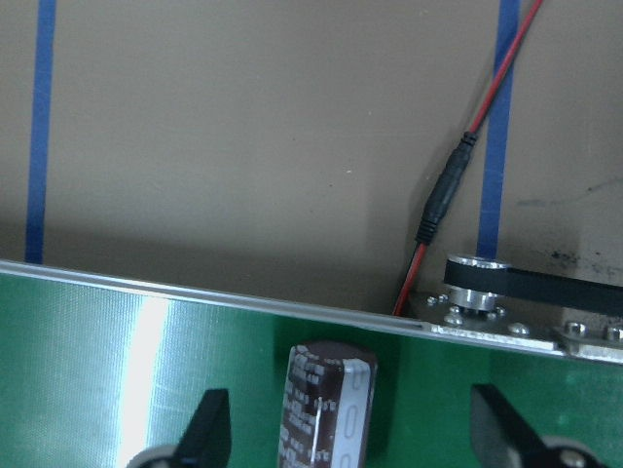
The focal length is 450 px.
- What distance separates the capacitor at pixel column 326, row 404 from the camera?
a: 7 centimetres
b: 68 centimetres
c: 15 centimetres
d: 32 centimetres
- c
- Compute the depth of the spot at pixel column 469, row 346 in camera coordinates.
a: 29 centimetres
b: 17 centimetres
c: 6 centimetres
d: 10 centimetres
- b
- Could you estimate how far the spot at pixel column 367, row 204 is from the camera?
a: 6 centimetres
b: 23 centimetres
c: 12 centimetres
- b
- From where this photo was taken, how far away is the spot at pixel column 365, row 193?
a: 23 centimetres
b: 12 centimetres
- a
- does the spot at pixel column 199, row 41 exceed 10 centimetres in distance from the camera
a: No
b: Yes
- b
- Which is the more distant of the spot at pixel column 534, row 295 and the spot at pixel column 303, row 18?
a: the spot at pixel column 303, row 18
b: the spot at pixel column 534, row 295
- a
